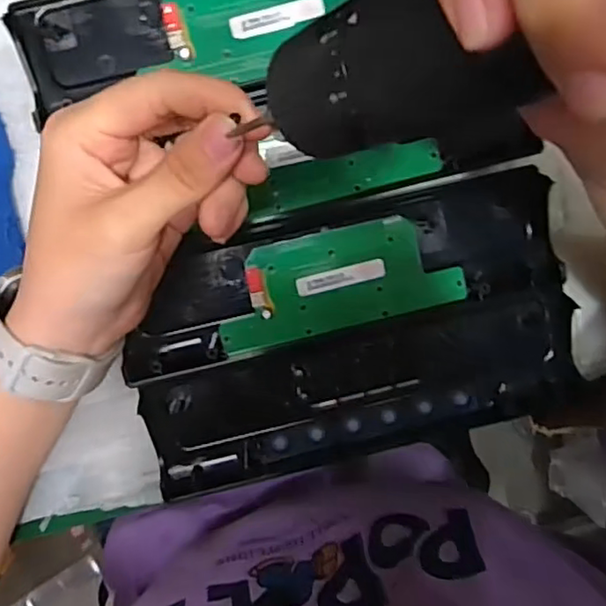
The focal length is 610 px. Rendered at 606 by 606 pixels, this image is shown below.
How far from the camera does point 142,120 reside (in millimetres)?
221

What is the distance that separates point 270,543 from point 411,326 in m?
0.145

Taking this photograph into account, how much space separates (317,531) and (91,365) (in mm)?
155

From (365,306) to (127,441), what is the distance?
0.157 meters

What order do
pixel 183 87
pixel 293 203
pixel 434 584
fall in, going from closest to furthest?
pixel 183 87
pixel 434 584
pixel 293 203

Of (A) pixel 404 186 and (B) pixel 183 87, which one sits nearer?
(B) pixel 183 87

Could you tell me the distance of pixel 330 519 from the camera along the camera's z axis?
1.097 ft

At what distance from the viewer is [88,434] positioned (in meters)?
0.347

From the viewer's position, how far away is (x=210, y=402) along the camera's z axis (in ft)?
1.138

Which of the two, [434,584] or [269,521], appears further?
[269,521]

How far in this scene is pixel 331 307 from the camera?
0.338 metres

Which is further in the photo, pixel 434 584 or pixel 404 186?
pixel 404 186

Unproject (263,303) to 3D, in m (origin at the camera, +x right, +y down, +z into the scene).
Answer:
(-0.021, 0.000, 0.329)

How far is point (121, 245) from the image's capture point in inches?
8.57

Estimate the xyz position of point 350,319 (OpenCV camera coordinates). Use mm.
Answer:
(26, 9, 339)

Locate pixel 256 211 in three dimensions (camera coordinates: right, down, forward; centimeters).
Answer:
(-2.5, -4.9, 32.8)

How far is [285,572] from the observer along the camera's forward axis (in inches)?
12.08

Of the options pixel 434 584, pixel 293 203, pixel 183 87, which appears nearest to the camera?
pixel 183 87

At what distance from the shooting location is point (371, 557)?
0.974 feet

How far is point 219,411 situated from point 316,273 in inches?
3.82

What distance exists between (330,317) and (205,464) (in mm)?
112

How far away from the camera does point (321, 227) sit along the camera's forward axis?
1.104ft

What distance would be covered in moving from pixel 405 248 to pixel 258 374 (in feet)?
0.359
